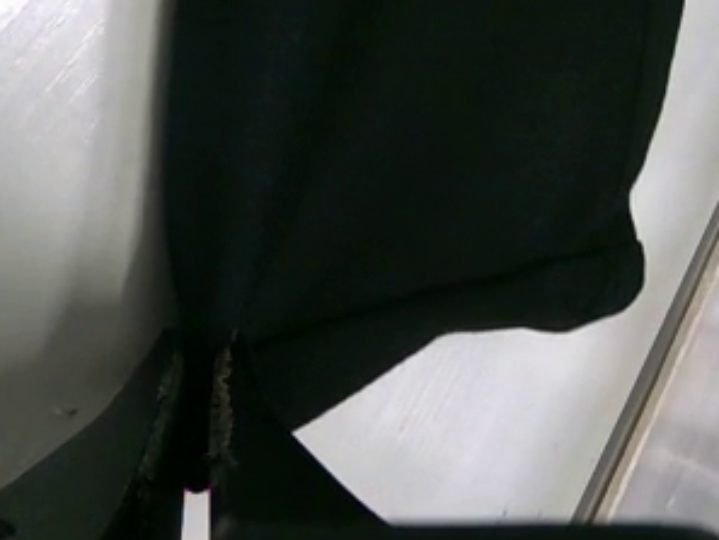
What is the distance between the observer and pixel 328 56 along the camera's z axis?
15.9 centimetres

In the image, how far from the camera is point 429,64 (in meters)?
0.18

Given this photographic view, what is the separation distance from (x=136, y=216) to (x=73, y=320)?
17 millimetres

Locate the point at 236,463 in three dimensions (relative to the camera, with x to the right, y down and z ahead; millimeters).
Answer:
(-12, 19, 92)

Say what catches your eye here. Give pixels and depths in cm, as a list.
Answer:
- cloth (436, 13): 18.3 cm

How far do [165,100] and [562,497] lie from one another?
28.6cm

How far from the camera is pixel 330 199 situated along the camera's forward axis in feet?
0.56

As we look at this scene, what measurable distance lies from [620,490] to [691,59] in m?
0.18

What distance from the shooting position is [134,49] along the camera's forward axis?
0.406ft

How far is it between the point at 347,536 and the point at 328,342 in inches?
5.83

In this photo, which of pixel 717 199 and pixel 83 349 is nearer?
pixel 83 349

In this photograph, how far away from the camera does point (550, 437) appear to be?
0.34 meters

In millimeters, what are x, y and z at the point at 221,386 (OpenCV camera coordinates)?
(-18, 15, 120)

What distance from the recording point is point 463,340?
24.9 cm

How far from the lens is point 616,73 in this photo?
25.3 cm

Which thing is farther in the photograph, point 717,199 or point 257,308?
point 717,199

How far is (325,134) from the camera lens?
0.16m

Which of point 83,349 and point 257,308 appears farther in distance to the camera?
point 257,308
